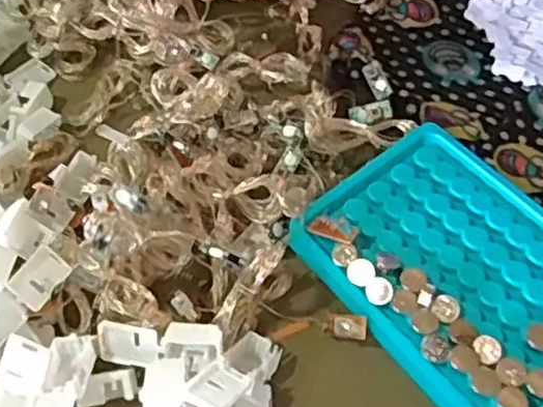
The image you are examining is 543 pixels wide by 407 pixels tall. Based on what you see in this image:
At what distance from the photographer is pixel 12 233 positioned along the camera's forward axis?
13.25 inches

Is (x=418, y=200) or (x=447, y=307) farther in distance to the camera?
(x=418, y=200)

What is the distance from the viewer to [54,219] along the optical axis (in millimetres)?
356

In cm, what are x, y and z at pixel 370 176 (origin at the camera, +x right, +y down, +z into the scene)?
(4.9, -1.4, 35.3)

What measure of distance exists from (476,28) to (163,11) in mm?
188

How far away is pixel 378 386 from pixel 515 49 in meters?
0.213

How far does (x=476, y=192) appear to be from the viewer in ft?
1.135

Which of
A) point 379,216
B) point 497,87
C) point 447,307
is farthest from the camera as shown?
point 497,87

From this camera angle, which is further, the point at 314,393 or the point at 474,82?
the point at 474,82

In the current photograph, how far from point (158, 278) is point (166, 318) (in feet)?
0.085

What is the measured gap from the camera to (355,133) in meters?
0.366

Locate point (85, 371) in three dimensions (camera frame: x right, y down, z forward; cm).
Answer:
(-8.1, 7.3, 30.4)

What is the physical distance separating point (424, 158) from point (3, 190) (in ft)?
0.726

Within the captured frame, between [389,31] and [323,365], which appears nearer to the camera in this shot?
[323,365]

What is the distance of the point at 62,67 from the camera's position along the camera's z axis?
0.427 meters

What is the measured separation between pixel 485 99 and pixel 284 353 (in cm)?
18.0

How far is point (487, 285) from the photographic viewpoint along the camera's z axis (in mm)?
320

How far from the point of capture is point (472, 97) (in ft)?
1.289

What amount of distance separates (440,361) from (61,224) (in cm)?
19.4

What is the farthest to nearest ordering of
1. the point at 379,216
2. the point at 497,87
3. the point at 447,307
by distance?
the point at 497,87, the point at 379,216, the point at 447,307

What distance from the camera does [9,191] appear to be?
1.214ft

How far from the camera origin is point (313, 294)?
1.126ft

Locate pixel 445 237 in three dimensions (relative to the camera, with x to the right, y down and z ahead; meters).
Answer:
(0.080, 0.015, 0.334)
